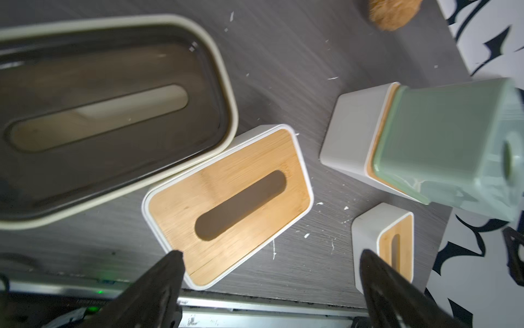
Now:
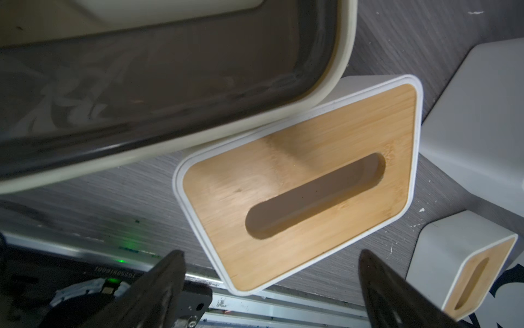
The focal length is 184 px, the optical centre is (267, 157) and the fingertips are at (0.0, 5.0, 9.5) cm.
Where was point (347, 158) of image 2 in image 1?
[257, 176]
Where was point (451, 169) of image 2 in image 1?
[349, 173]
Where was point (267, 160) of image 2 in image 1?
[203, 185]
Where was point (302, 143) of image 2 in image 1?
[224, 172]
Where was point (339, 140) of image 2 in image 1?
[249, 166]
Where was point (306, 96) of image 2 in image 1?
[217, 146]
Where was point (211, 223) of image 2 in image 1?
[170, 233]
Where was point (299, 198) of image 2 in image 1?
[231, 207]
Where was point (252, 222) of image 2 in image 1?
[199, 229]
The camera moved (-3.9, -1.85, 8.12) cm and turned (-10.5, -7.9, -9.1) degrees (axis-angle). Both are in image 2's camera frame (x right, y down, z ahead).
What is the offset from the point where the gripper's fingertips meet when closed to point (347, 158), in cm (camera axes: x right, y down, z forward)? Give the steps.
Match in image 1: (257, 176)
Lens distortion: small
With the camera's turn undone = (257, 176) rotated by (10.5, 7.9, 9.1) degrees = (282, 142)
Disparity in x = 282 − 347 = -65 px
Pixels from centre = 282 − 267 = 15 px
Depth = (focal length × move right − pixels from centre × move ahead) ÷ disparity = (184 × (-3.9) − 15 × 8.12) ÷ (-65) = (-717.6 − 121.8) ÷ (-65) = -839.4 ÷ (-65) = 12.9 cm
Right of the camera = (x − centre x) × depth ÷ focal length = (347 − 267) × 12.9 ÷ 184 = 5.6 cm
Down from the camera = (y − centre y) × depth ÷ focal length = (158 − 157) × 12.9 ÷ 184 = 0.1 cm
Offset = (right, down, depth) − fingertips = (5.6, 0.1, 12.9) − (0.0, 5.0, 9.5) = (5.6, -4.9, 3.4) cm
Would closing now pinch that exact spot? no
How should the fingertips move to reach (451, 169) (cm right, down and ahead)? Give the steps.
Match in image 1: (349, 173)
Lens distortion: small
With the camera's turn undone = (349, 173) rotated by (10.5, 7.9, 9.1) degrees = (380, 155)
Disparity in x = 380 − 451 = -71 px
Pixels from centre = 380 − 267 = 113 px
Depth = (focal length × move right − pixels from centre × move ahead) ÷ disparity = (184 × (-3.9) − 113 × 8.12) ÷ (-71) = (-717.6 − 917.56) ÷ (-71) = -1635.16 ÷ (-71) = 23.0 cm
Right of the camera = (x − centre x) × depth ÷ focal length = (451 − 267) × 23.0 ÷ 184 = 23.0 cm
Down from the camera = (y − centre y) × depth ÷ focal length = (169 − 157) × 23.0 ÷ 184 = 1.5 cm
Offset = (right, down, depth) − fingertips = (23.0, 1.5, 23.0) − (0.0, 5.0, 9.5) = (23.0, -3.5, 13.5) cm
Would closing now pinch that exact spot? no
